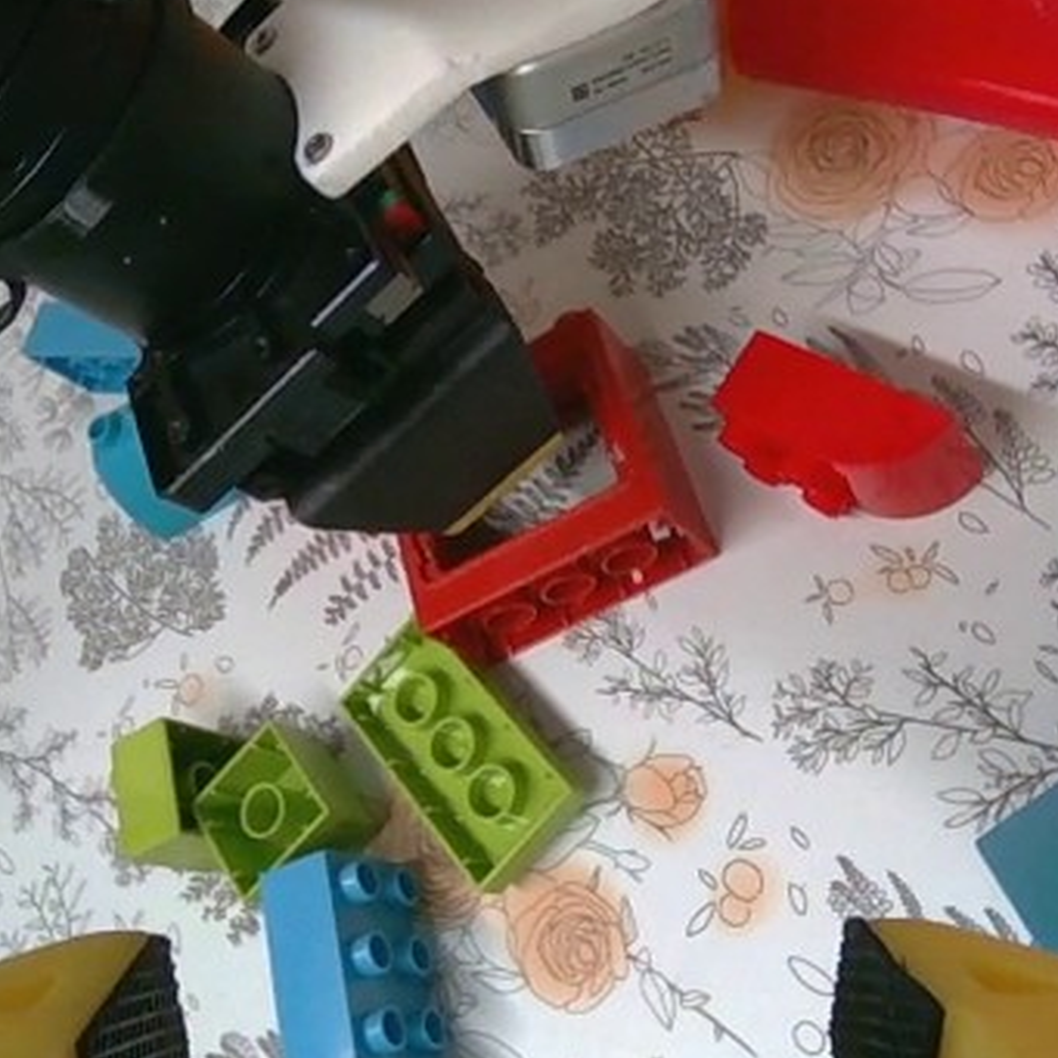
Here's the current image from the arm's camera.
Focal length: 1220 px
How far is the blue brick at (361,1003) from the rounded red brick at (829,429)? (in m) roughly 0.154 metres
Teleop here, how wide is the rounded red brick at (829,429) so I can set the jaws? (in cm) 3.0 centimetres wide.
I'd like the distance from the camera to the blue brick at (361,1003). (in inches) Close to 10.1 inches.
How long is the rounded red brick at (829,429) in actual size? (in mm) My estimate is 56 millimetres.
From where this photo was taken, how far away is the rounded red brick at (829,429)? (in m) The camera is 0.241 metres from the rounded red brick at (829,429).
